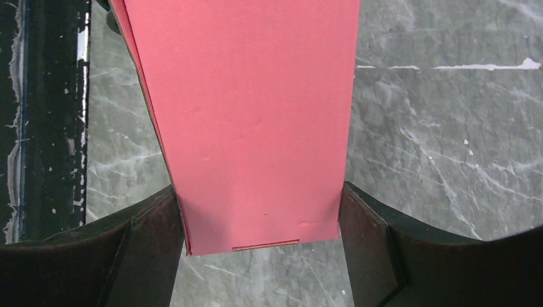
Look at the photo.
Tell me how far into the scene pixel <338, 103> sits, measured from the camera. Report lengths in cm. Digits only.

11.3

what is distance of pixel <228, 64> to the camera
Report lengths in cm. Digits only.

10.0

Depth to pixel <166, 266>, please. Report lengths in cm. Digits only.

11.3

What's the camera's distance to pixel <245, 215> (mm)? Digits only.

133

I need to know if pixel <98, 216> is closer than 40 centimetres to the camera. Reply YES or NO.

YES

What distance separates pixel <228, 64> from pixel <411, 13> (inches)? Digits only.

9.3

